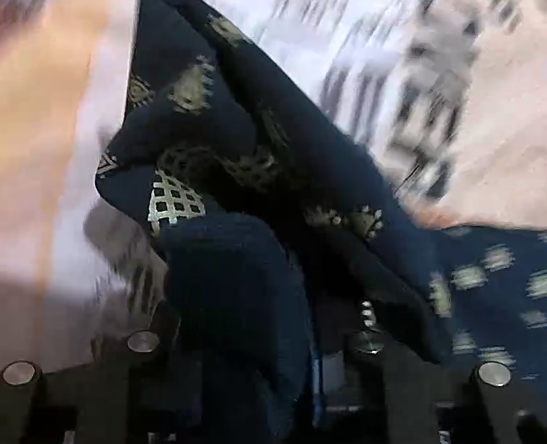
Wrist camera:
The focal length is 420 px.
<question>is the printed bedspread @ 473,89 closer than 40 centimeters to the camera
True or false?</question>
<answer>true</answer>
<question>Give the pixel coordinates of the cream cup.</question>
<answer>no cream cup in view</answer>
